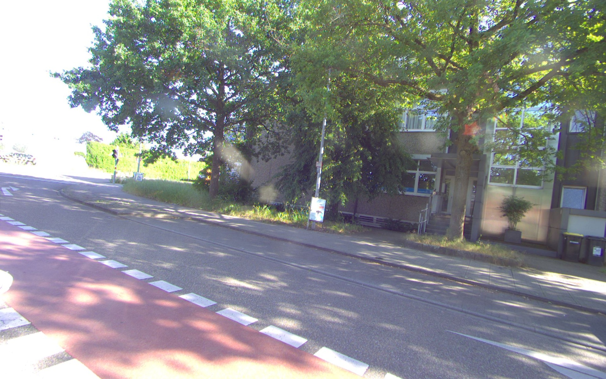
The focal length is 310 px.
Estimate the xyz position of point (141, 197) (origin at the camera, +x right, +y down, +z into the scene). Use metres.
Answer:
(-9.13, -0.02, 17.44)

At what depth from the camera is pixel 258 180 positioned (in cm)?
2511

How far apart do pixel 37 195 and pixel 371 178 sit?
1599cm

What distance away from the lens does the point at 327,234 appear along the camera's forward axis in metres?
11.4

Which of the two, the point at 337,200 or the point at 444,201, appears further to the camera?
the point at 444,201

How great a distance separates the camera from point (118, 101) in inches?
498

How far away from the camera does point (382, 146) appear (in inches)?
575

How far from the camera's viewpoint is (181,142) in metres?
19.7

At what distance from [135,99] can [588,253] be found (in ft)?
68.6

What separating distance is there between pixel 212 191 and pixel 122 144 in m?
64.6

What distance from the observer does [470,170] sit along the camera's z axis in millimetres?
10403

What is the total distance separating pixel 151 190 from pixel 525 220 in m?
20.2

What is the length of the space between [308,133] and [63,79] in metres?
10.4

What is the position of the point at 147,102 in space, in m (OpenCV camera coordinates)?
(-8.43, -4.96, 16.76)

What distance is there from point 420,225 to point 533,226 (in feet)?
19.2

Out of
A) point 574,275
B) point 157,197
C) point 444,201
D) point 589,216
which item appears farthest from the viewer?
point 444,201

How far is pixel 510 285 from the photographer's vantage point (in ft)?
22.9

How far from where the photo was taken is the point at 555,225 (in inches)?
598

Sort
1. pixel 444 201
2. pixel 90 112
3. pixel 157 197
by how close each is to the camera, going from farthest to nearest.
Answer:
pixel 444 201
pixel 157 197
pixel 90 112

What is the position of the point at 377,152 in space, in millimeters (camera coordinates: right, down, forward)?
(3999, -2405, 17162)

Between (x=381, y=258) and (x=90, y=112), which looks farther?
(x=90, y=112)

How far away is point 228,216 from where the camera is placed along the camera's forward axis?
13366 mm
